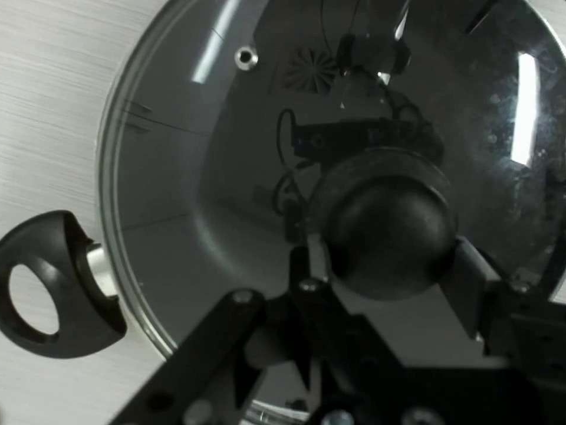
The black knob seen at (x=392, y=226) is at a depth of 15.0cm.
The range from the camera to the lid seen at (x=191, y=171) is 21.5cm.
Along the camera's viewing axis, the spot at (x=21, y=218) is 34.8cm out.
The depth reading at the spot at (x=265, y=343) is 11.6cm.
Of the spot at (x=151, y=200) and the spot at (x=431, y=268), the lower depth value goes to the spot at (x=431, y=268).
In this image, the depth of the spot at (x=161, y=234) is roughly 22.3cm.
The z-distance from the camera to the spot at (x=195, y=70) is 20.4cm.
